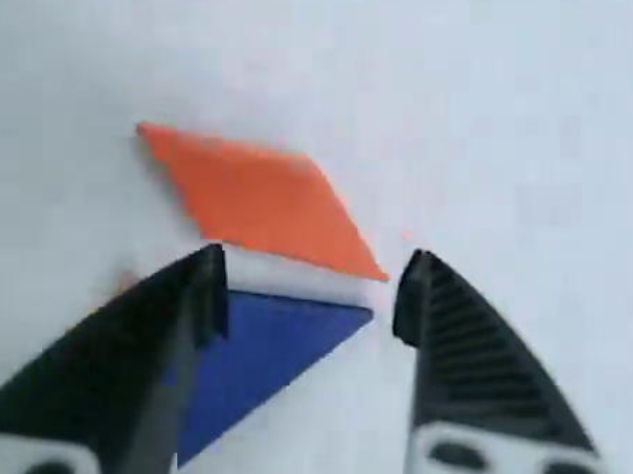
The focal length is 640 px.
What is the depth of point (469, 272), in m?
0.185
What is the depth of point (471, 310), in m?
0.105
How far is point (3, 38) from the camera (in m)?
0.185
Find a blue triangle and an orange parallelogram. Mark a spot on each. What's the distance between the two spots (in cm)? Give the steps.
Blue triangle: pixel (259, 350), depth ≈ 18.2 cm
Orange parallelogram: pixel (259, 196), depth ≈ 18.4 cm
Difference across the image ≈ 4.4 cm
Depth difference = 18.4 − 18.2 = 0.2 cm
Total distance = √(difference across the image² + depth difference²) = √(4.4² + 0.2²) = 4.4 cm
